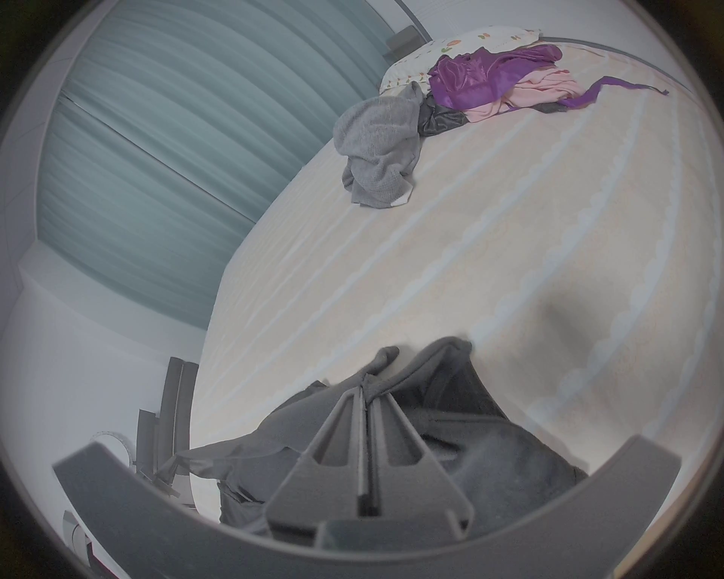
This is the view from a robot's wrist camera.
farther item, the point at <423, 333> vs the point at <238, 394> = the point at <238, 394>
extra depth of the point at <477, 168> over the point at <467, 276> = 4 cm
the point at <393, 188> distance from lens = 25 cm
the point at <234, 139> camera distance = 92 cm
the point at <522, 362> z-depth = 11 cm
